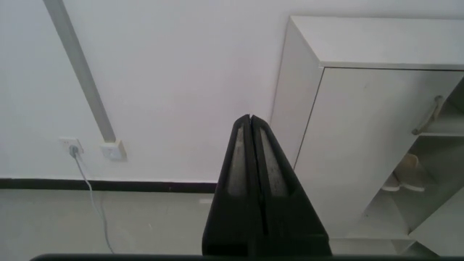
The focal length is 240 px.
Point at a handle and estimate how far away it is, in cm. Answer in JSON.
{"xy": [417, 130], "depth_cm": 51.0}
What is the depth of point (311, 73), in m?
0.455
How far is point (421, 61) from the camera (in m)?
0.412
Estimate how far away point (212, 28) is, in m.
0.663
